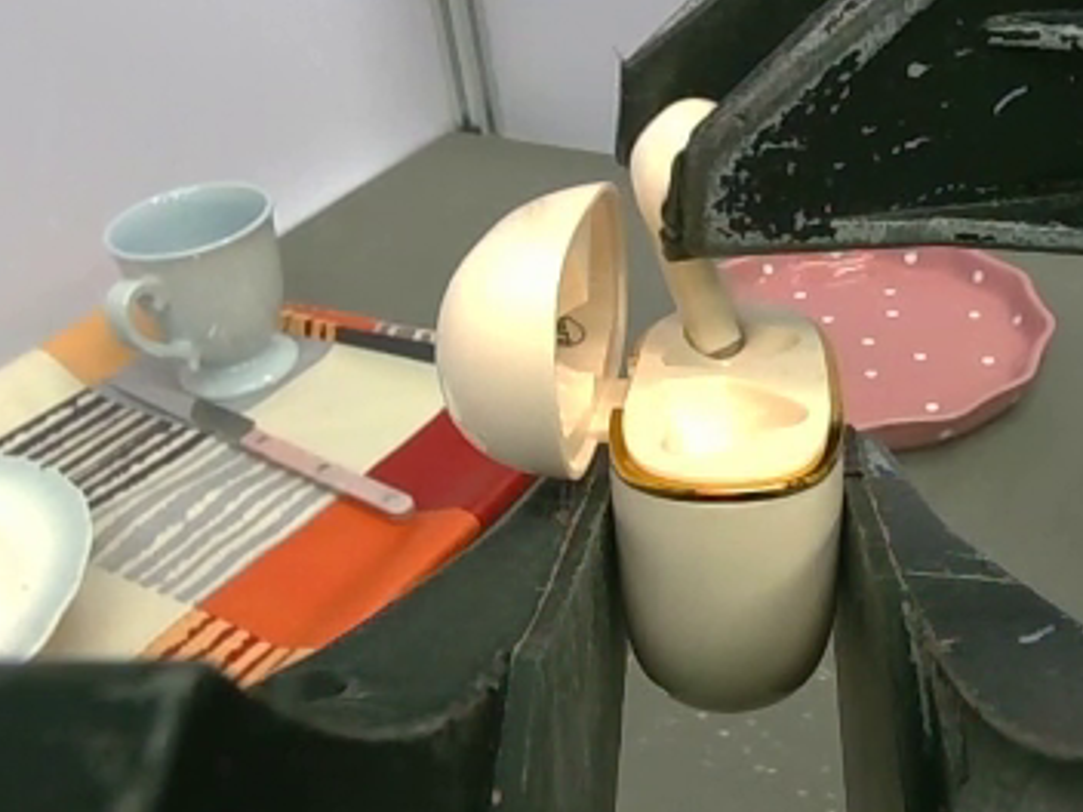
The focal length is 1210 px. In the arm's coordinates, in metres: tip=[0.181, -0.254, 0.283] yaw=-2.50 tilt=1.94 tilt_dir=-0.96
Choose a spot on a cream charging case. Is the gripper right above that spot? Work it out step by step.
Cream charging case: pixel (724, 444)
Where the gripper would land: (731, 460)
Gap right in the image ≈ 0.002 m
Gap up in the image ≈ -0.029 m
Image right, in the arm's axes = (cos(yaw), sin(yaw)) = (cos(-2.50), sin(-2.50)) = (-0.801, -0.598)
Image up, in the arm's axes = (-sin(yaw), cos(yaw)) = (0.598, -0.801)
Move = gap right × image right + gap up × image up = 0.002 × (-0.801, -0.598) + (-0.029) × (0.598, -0.801) = (-0.019, 0.022) m
Target = tip + move = (0.181, -0.254) + (-0.019, 0.022) = (0.162, -0.232) m
Length of the move = √((-0.019)² + 0.022²) = 0.029 m
Lined up (within 0.02 m)? 0.029 ≥ 0.02, so no
